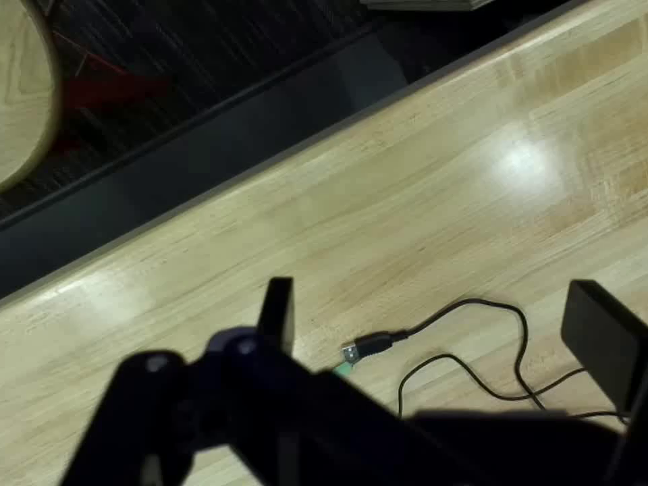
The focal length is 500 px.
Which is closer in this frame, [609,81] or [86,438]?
[86,438]

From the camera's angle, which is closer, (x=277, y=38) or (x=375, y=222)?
(x=375, y=222)

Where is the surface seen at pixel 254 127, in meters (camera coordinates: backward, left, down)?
(-1.298, 0.180, -0.301)

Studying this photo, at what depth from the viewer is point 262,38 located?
4.021 ft

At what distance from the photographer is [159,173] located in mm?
1320

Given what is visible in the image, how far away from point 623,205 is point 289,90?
3.297ft

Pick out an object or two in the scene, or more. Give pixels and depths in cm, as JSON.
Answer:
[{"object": "table", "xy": [380, 202], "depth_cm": 37.5}]

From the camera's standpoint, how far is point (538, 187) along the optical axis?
1.263 ft

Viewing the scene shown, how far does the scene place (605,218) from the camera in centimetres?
40.2

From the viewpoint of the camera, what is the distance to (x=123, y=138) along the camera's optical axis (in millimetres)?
1279

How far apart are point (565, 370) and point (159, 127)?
1123 mm

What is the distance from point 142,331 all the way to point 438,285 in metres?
0.240

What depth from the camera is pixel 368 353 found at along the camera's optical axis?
1.370ft

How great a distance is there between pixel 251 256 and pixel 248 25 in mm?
997

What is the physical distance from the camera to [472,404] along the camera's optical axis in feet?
1.504

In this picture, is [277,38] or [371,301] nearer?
[371,301]

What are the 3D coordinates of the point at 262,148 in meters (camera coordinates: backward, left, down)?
(-1.320, 0.163, -0.249)

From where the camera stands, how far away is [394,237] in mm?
387
